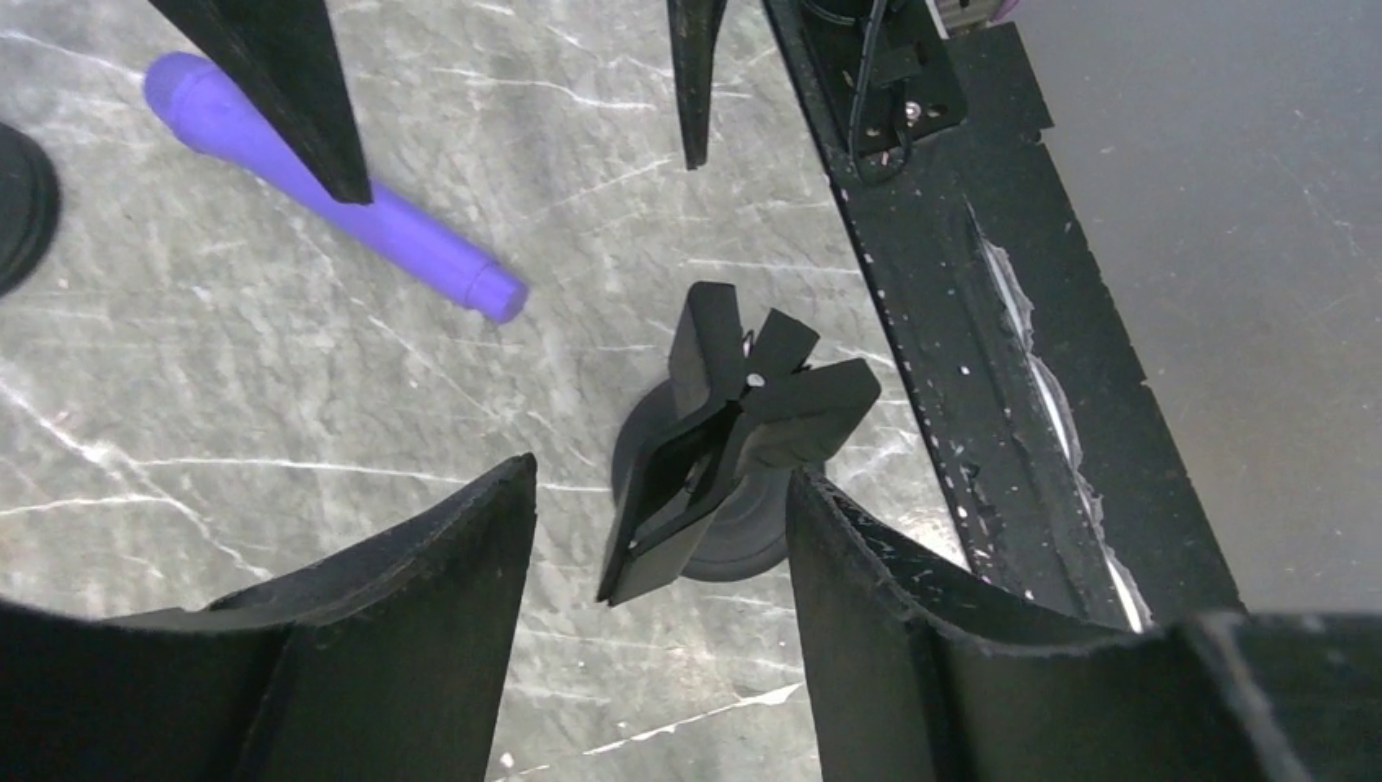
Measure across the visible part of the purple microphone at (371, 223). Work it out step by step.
Actual size ≈ 23.4 cm
Edge pixels: (148, 68), (509, 320)
Apparent size = sqrt((509 - 148)^2 + (320 - 68)^2) = 440 px
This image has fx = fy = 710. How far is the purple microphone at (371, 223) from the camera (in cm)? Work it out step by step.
Depth = focal length * actual size / apparent size = 710 * 23.4 / 440 = 37.8 cm
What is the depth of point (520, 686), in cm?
36.0
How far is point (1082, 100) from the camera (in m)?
0.384
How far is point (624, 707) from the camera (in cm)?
35.6
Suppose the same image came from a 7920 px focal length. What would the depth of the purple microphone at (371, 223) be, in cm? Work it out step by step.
Depth = focal length * actual size / apparent size = 7920 * 23.4 / 440 = 421.2 cm
